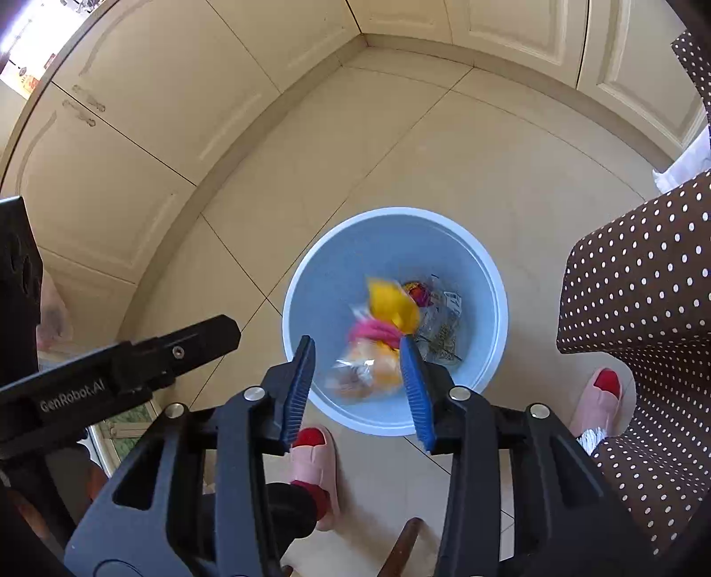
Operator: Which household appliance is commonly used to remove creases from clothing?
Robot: An iron
Operator: distance from the bin near column 356, row 266 to the spot at column 174, row 274? [inches]
Robot: Roughly 30.5 in.
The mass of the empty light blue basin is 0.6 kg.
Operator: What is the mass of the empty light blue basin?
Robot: The empty light blue basin has a mass of 0.6 kg.
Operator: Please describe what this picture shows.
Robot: A black gripper with blue-tipped fingers is positioned above a round light blue basin holding several colourful items, on a tiled floor beside cream cabinets and a person in brown polka-dot fabric.
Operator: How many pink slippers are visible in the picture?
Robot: Two slippers
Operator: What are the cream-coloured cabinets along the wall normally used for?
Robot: Storing household items
Operator: For this photo, is the spot at column 217, row 244 or the bin near column 356, row 266 closer to the camera?
Robot: The bin near column 356, row 266.
